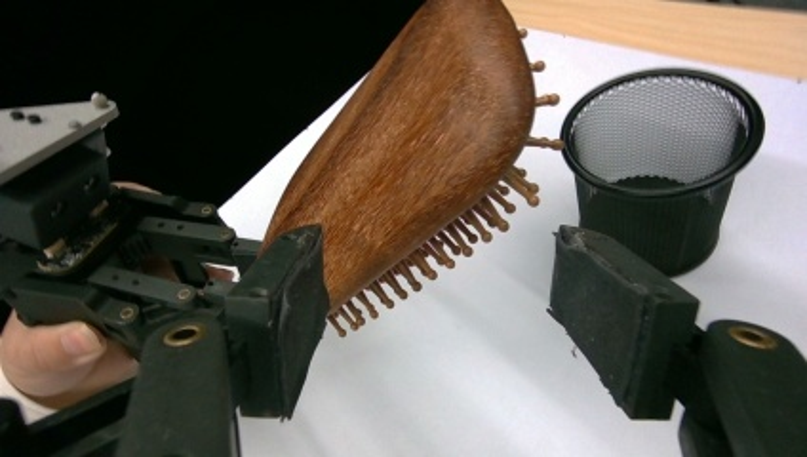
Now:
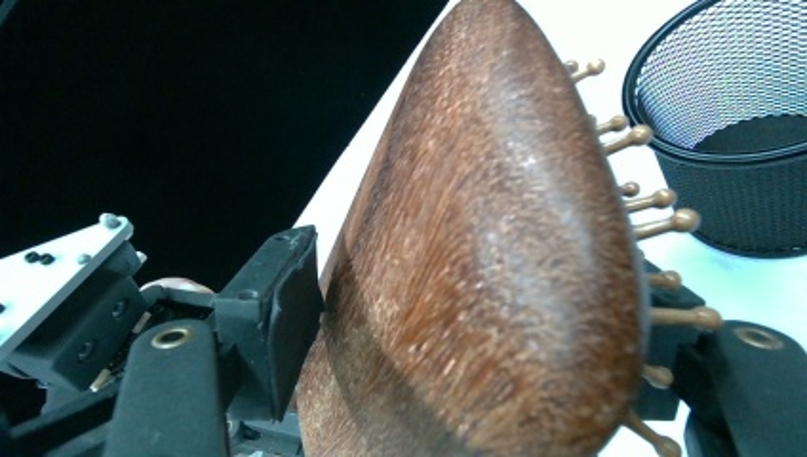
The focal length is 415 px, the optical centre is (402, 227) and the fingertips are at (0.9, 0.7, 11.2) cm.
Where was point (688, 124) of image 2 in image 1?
[603, 168]
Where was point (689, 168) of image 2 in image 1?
[600, 195]
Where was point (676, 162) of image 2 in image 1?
[592, 188]
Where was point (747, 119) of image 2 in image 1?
[645, 174]
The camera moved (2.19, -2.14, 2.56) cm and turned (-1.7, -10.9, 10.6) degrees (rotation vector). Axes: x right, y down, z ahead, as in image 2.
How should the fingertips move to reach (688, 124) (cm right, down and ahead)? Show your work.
Match in image 1: (603, 168)
Lens distortion: small
Without the rotation = (603, 168) rotated by (1.7, 10.9, -10.6) degrees = (695, 99)
Shift in y = 99 − 124 = -25 px
Pixels from centre = 99 − 227 = -128 px
Depth = (focal length × move down − pixels from centre × move ahead) / shift = (415 × (-2.14) − (-128) × 2.56) / (-25) = (-888.1 − (-327.68)) / (-25) = -560.42 / (-25) = 22.4 cm
Right of the camera = (x − centre x) × depth / focal length = (688 − 402) × 22.4 / 415 = 15.4 cm
Down from the camera = (y − centre y) × depth / focal length = (124 − 227) × 22.4 / 415 = -5.6 cm
From the fingertips = (right, down, depth) − fingertips = (15.4, -5.6, 22.4) − (0.9, 0.7, 11.2) = (14.5, -6.3, 11.2) cm
Would the fingertips close on that exact spot? no
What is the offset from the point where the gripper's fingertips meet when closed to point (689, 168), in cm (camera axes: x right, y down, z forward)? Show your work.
Match in image 1: (600, 195)
Lens distortion: small
Without the rotation = (600, 195) rotated by (1.7, 10.9, -10.6) degrees = (697, 130)
Shift in y = 130 − 168 = -38 px
Pixels from centre = 130 − 227 = -97 px
Depth = (focal length × move down − pixels from centre × move ahead) / shift = (415 × (-2.14) − (-97) × 2.56) / (-38) = (-888.1 − (-248.32)) / (-38) = -639.78 / (-38) = 16.8 cm
Right of the camera = (x − centre x) × depth / focal length = (689 − 402) × 16.8 / 415 = 11.6 cm
Down from the camera = (y − centre y) × depth / focal length = (168 − 227) × 16.8 / 415 = -2.4 cm
From the fingertips = (right, down, depth) − fingertips = (11.6, -2.4, 16.8) − (0.9, 0.7, 11.2) = (10.7, -3.1, 5.6) cm
Would the fingertips close on that exact spot? no
